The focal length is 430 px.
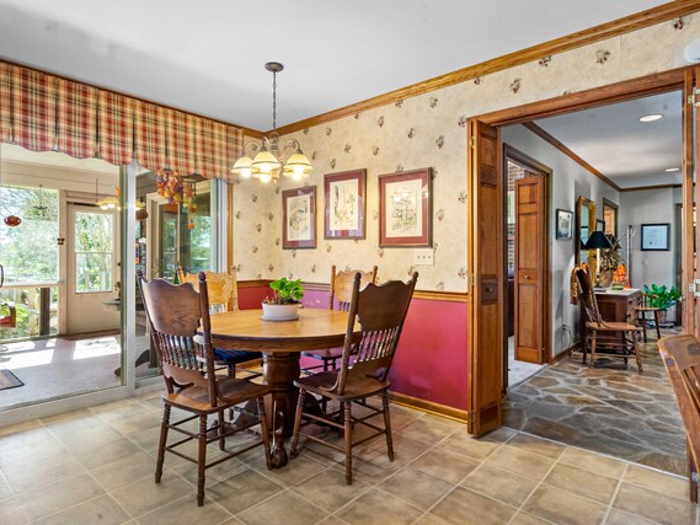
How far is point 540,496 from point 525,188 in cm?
348

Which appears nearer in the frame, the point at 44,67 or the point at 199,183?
the point at 44,67

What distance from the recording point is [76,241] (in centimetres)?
633

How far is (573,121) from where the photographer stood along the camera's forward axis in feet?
13.8

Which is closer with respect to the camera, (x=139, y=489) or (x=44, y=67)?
(x=139, y=489)

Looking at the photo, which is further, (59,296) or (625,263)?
(625,263)

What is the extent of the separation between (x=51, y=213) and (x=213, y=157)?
3.44m

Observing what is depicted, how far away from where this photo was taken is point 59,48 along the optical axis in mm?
2757

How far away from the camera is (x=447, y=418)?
3.18 metres

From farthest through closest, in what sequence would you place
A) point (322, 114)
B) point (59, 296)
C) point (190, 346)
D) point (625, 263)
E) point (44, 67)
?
1. point (625, 263)
2. point (59, 296)
3. point (322, 114)
4. point (44, 67)
5. point (190, 346)

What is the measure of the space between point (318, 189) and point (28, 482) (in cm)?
302

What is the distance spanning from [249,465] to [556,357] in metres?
3.87

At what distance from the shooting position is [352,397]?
2.28m

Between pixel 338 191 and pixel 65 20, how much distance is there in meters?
2.29

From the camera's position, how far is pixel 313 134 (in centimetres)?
426

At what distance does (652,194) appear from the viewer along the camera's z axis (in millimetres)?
8041

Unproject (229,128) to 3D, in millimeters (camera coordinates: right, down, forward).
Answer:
(-1188, -1320, 4272)

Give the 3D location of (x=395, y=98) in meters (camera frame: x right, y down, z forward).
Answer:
(0.37, -1.34, 3.55)

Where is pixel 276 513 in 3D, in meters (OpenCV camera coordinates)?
(-0.34, 1.15, 2.00)

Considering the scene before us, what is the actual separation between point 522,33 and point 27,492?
144 inches

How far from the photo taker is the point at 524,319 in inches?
193

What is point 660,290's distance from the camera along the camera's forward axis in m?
6.91

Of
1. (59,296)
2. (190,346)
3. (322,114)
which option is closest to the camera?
(190,346)
